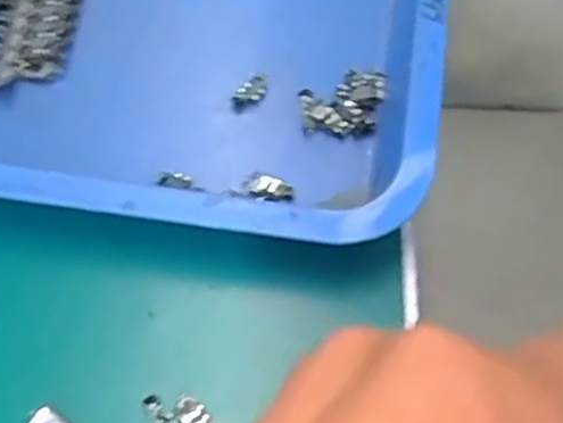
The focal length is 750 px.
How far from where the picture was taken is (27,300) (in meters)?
0.381

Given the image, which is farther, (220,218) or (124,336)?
(124,336)

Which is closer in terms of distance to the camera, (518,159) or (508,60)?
(508,60)

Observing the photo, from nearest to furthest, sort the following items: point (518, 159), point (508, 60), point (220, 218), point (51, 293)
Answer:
point (220, 218)
point (51, 293)
point (508, 60)
point (518, 159)

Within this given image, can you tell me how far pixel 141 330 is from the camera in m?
0.390

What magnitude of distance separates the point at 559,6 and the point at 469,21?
4.90 inches

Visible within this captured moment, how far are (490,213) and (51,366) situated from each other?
1.134 meters

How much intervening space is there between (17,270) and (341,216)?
0.169m

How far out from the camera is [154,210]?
347 mm

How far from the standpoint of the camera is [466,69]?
1.256 m

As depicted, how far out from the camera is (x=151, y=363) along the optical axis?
38.7 centimetres

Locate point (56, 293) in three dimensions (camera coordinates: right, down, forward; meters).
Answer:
(-0.116, 0.043, 0.385)

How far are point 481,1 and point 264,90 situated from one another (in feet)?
2.484

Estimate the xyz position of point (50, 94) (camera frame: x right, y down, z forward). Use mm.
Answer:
(-125, -63, 411)

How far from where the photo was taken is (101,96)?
0.415 m

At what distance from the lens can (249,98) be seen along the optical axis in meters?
0.411

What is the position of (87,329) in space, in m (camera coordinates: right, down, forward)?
(-0.101, 0.061, 0.386)

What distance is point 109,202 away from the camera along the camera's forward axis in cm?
34.9

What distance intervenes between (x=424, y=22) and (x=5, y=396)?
289mm

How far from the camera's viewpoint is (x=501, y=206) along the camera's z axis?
1390 mm

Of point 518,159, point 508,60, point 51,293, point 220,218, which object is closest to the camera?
point 220,218

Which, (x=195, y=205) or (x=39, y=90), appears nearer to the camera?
(x=195, y=205)

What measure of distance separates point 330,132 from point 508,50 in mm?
888
